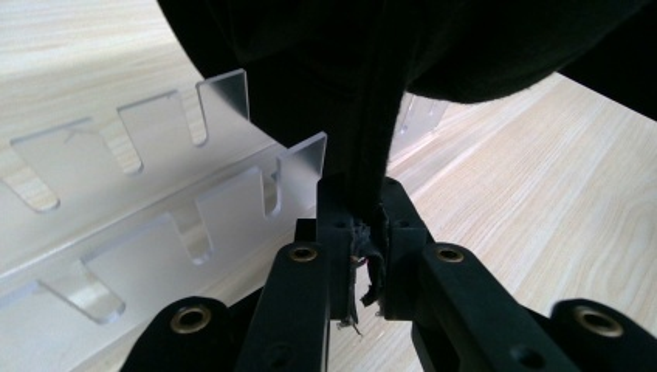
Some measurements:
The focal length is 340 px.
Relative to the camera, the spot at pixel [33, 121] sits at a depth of 24 cm.
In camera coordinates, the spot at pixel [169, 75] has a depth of 30 cm.
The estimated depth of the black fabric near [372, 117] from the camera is 8 cm.
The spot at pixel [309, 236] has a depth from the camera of 9 cm.
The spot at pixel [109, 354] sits 15 cm from the camera.
